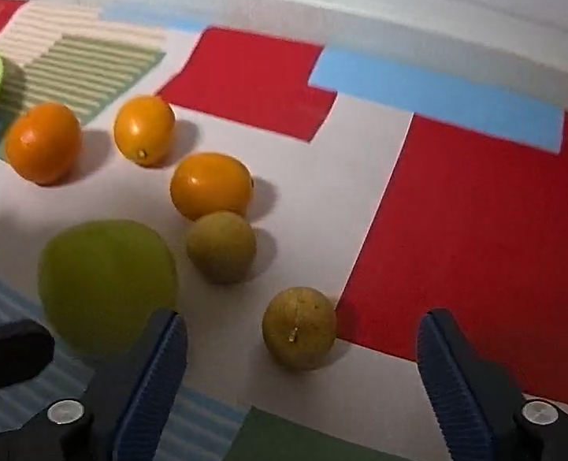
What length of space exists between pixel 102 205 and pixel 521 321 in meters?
0.195

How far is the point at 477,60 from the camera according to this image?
0.270m

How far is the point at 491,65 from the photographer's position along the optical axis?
0.880 feet

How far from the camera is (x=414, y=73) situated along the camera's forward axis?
286 millimetres

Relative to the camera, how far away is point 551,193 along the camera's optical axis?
0.226 m

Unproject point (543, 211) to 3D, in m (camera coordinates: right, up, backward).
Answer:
(0.129, 0.007, -0.218)

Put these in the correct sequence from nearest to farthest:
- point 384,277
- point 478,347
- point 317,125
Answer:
point 478,347, point 384,277, point 317,125

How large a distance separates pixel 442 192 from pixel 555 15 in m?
0.143

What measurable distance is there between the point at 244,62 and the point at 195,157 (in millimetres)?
121

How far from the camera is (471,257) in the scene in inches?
7.99

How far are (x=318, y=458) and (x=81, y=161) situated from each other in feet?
0.614

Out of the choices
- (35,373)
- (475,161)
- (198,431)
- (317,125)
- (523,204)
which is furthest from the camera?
(317,125)

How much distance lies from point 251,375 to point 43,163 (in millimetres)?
140

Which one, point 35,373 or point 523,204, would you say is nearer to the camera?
point 35,373

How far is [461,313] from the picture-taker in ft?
0.605

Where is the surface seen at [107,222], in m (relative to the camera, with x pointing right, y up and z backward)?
(-0.058, 0.002, -0.152)

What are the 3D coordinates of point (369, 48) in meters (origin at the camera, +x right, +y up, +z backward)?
(0.055, 0.117, -0.295)

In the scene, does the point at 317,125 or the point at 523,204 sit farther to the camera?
the point at 317,125

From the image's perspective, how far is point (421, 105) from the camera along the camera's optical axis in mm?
272

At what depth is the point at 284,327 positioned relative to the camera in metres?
0.157

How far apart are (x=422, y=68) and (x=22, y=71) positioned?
285mm

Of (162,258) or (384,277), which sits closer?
(162,258)

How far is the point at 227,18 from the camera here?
1.053 feet
